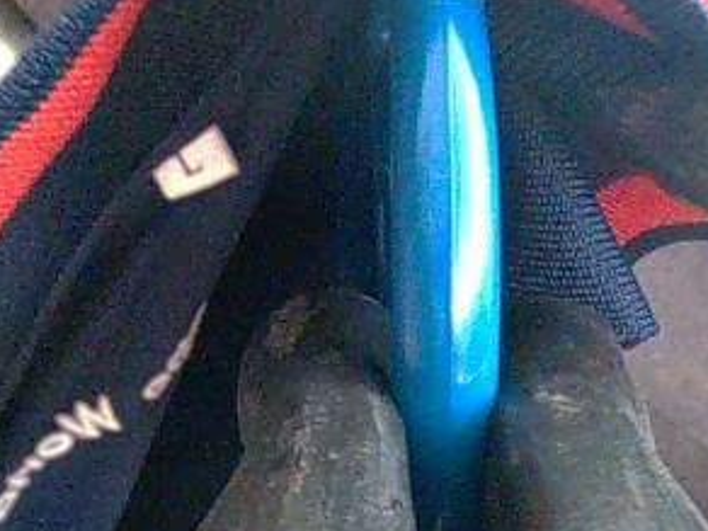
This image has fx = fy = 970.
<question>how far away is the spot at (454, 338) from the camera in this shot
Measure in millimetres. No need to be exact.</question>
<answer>78</answer>
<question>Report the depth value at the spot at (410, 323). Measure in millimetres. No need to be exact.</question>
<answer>79</answer>
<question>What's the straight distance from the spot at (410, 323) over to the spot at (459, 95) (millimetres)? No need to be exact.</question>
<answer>21</answer>
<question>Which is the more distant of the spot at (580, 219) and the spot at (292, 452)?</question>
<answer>spot at (580, 219)</answer>
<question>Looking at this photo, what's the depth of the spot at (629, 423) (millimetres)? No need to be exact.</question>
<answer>74</answer>
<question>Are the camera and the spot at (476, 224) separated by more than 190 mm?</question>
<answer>No.</answer>
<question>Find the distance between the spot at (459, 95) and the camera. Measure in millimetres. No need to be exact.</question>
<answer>84</answer>
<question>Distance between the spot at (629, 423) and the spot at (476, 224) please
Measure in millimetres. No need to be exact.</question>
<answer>20</answer>
